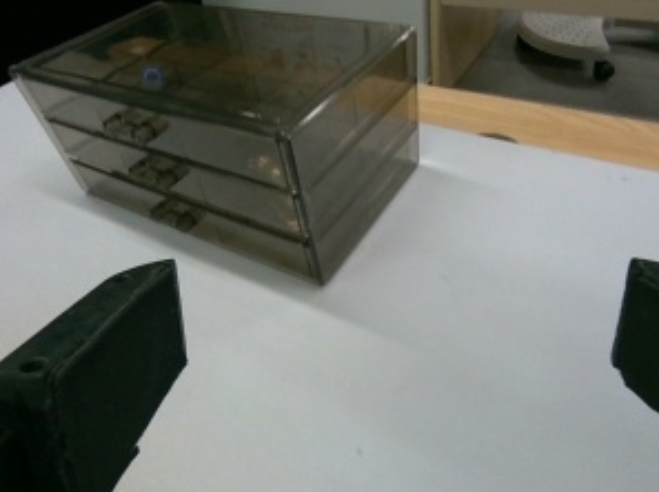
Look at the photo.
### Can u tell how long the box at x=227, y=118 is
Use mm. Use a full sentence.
The physical length of the box at x=227, y=118 comes to roughly 264 millimeters.

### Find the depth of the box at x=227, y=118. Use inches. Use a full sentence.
The distance from the camera to the box at x=227, y=118 is 9.2 inches.

